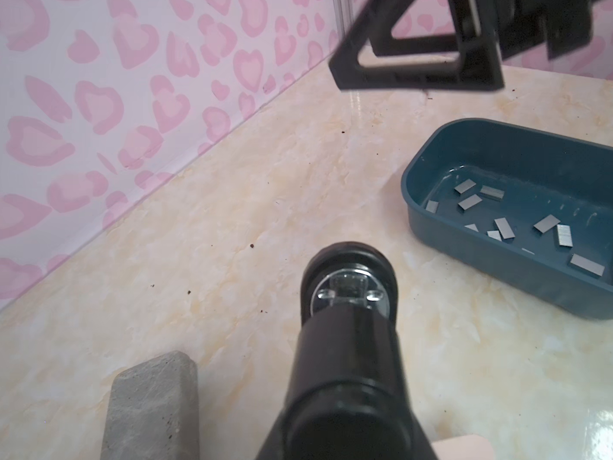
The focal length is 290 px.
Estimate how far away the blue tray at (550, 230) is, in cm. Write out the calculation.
Real size ≈ 16.9 cm
Edge pixels: (535, 295), (572, 139)
Apparent size = √((572 - 535)² + (295 - 139)²) = 160 px
Distance = focal length · real size / apparent size = 290 · 16.9 / 160 = 30.6 cm
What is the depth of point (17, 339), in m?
0.358
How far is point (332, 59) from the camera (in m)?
0.143
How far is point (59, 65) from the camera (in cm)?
37.6
